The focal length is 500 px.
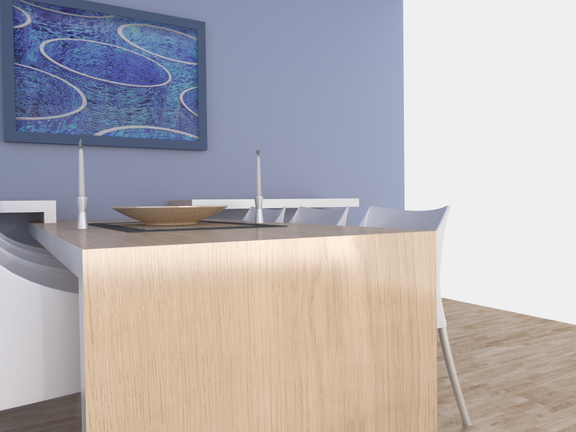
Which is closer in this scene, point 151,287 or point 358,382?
point 151,287

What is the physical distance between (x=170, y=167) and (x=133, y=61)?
74 centimetres

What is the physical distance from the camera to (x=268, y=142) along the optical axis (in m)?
3.86

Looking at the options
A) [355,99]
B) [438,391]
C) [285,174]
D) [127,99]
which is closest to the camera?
[438,391]

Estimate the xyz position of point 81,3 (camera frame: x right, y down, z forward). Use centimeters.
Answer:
(-129, -133, 311)

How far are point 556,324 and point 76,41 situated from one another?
3.55 metres

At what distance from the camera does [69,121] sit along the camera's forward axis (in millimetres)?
3086

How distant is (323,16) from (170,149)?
1.73 metres

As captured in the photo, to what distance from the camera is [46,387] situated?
3.70ft

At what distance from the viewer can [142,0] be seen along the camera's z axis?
11.0 ft

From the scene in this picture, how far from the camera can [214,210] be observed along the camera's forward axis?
210 cm

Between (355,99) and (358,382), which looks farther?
(355,99)

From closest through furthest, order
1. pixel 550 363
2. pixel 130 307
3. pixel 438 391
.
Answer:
pixel 130 307
pixel 438 391
pixel 550 363

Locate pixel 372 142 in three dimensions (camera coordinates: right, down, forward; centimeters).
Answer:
(74, -65, 437)

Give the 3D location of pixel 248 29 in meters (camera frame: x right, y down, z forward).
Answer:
(-0.30, -1.40, 3.76)

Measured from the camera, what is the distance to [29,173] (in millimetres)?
3042

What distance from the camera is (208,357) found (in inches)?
45.4

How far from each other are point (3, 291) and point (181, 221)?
1.02 meters

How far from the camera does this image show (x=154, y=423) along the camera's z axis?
3.59 feet

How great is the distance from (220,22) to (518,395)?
3044mm

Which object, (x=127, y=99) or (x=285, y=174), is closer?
(x=127, y=99)

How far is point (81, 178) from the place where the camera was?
191 cm

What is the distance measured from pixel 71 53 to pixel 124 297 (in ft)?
8.36
